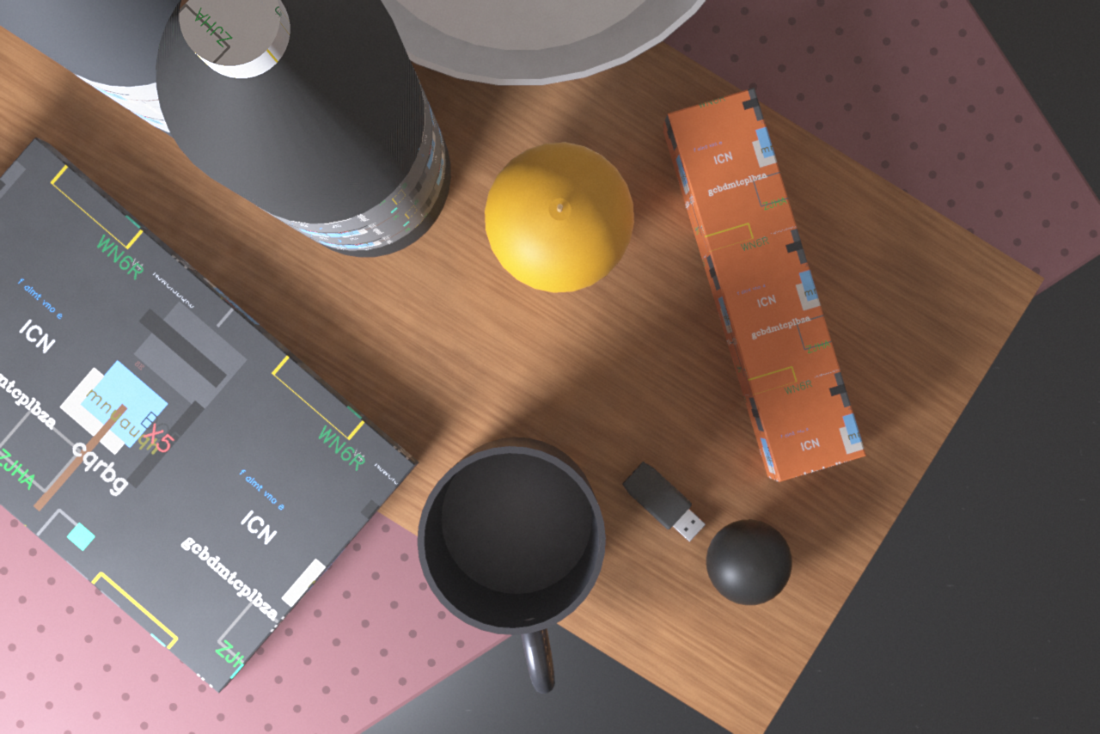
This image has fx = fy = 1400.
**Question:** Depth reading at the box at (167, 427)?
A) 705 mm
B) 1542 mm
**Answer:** A

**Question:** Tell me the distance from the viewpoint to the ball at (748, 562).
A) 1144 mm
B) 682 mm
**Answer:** B

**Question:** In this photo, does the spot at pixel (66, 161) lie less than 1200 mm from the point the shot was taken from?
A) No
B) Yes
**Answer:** B

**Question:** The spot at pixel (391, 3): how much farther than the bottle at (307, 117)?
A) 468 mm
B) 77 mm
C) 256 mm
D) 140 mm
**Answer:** C

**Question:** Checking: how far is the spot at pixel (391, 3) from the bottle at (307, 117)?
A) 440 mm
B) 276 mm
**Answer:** B

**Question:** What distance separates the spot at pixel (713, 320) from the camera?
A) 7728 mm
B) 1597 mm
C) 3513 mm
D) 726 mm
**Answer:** D

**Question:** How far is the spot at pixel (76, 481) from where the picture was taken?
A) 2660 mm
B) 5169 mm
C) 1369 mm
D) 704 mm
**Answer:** D

